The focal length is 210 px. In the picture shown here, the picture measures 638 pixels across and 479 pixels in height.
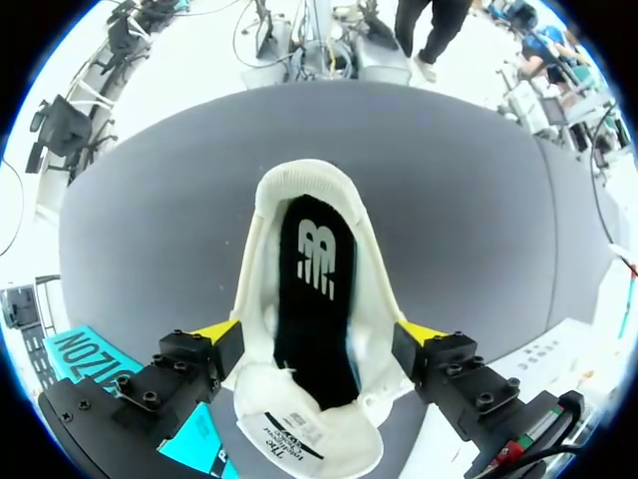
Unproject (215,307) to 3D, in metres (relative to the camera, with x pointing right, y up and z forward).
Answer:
(-0.114, -0.068, 0.203)

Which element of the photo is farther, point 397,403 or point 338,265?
point 397,403

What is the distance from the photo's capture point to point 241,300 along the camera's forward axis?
0.114m

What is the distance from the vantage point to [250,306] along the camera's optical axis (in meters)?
0.117

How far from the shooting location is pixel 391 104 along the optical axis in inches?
7.65

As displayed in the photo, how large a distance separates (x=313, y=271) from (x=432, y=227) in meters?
0.129

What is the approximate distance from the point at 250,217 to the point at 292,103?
13.9 cm

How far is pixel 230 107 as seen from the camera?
20.3cm

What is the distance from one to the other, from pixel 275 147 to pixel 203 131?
0.347ft

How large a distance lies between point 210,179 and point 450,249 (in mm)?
270

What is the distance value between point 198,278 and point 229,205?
8.9cm

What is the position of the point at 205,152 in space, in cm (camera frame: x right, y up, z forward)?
(-13.5, 11.0, 20.4)

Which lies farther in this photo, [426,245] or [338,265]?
[426,245]

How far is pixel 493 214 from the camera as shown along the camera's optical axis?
18.8 centimetres

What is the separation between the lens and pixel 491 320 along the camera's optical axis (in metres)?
0.188

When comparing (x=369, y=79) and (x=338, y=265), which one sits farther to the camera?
(x=369, y=79)

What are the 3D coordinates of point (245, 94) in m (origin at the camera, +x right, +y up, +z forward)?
(-0.094, 0.190, 0.202)

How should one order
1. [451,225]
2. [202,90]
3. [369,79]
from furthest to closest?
[202,90] > [369,79] > [451,225]

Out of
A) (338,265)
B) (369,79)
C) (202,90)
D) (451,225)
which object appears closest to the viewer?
(338,265)

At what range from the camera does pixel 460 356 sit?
6.7cm

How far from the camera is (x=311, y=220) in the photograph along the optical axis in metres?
0.161

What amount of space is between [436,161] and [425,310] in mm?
161

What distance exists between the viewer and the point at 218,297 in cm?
20.3
